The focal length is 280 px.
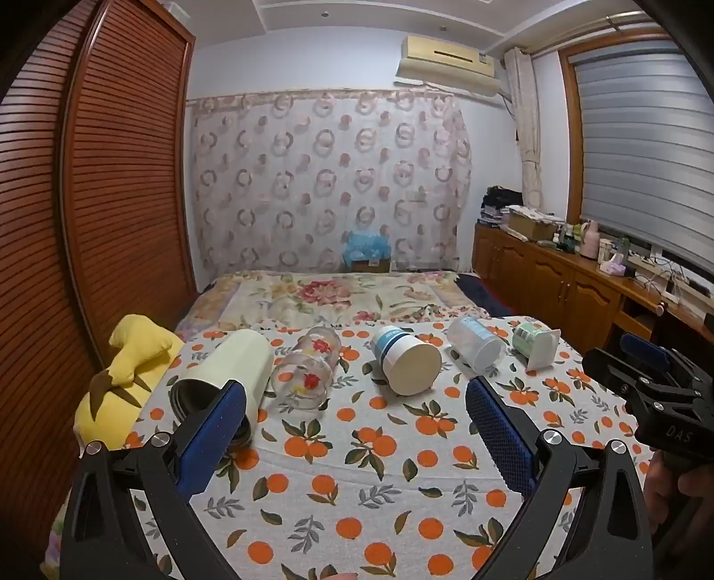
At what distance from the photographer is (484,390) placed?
9.2cm

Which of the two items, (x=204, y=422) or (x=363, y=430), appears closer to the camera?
(x=204, y=422)

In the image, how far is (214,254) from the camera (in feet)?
6.820

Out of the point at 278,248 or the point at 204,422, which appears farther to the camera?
the point at 278,248

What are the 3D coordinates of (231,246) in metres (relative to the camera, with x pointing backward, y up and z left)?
(-2.076, 0.473, 1.033)

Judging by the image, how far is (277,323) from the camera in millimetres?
990

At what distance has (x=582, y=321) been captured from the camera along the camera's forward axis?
3.635 ft

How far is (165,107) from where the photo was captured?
0.731m

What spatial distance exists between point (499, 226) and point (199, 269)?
2.546 metres

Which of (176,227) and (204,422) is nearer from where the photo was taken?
(204,422)

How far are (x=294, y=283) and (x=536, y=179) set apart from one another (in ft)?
6.604

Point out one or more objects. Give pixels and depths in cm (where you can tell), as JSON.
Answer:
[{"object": "translucent cup", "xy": [475, 343], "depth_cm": 34.5}, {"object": "orange-print cloth", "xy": [357, 482], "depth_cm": 21.3}, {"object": "green label", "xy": [535, 341], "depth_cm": 33.8}, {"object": "louvred wardrobe", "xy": [89, 222]}, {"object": "wooden sideboard", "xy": [557, 276], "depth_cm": 130.0}, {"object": "floral bedspread", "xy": [339, 295], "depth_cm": 130.4}]

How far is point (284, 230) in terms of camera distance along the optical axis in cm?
208.8

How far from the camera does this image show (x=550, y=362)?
1.156ft

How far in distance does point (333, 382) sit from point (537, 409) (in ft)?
0.893

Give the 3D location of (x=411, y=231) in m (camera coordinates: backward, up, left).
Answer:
(-2.182, 0.592, -0.449)

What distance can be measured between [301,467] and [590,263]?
1.791m

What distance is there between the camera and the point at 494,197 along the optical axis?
1956mm
